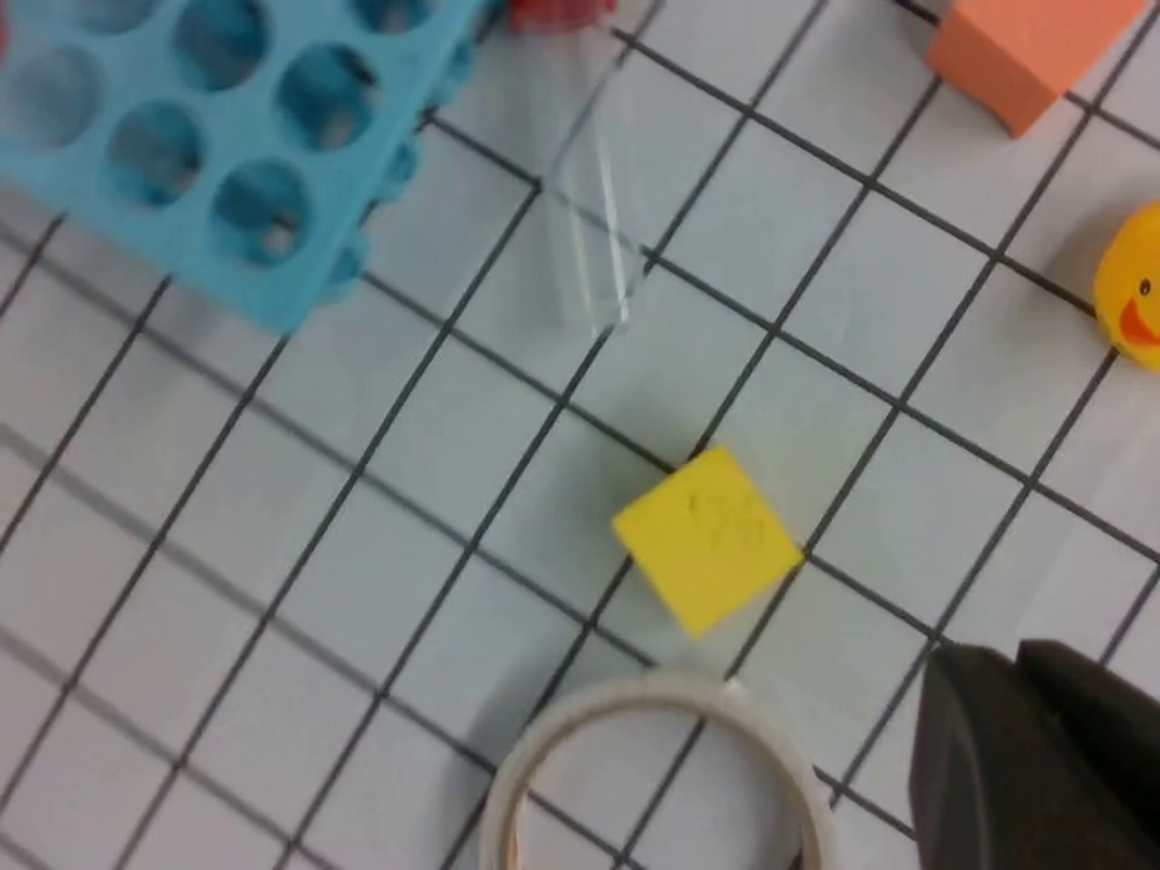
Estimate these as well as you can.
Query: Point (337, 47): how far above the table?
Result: Approximately 49 millimeters.
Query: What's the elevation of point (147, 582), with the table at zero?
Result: Approximately 0 millimeters.
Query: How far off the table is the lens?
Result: Approximately 321 millimeters.
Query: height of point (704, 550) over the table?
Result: Approximately 36 millimeters.
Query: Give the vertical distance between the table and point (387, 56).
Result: Approximately 50 millimeters.
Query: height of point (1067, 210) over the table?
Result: Approximately 0 millimeters.
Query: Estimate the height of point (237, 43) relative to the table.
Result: Approximately 44 millimeters.
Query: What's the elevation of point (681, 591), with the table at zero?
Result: Approximately 36 millimeters.
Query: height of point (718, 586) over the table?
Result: Approximately 36 millimeters.
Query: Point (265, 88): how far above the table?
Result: Approximately 51 millimeters.
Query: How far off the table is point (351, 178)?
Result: Approximately 51 millimeters.
